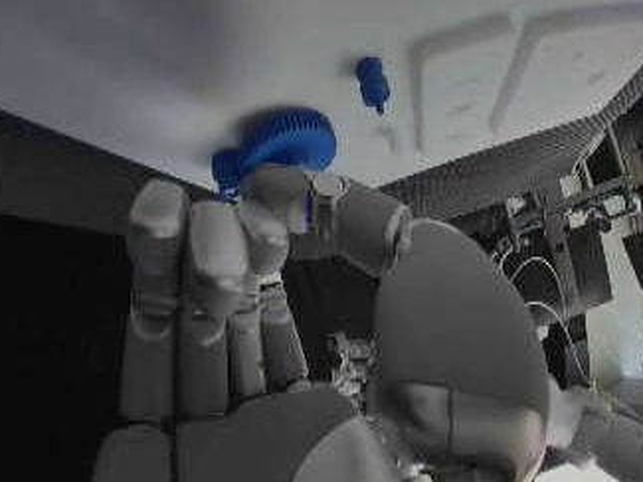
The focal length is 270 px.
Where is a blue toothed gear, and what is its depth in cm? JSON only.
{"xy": [287, 137], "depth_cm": 13.3}
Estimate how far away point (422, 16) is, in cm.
9.1
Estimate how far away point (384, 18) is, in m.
0.09
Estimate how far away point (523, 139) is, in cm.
22.6
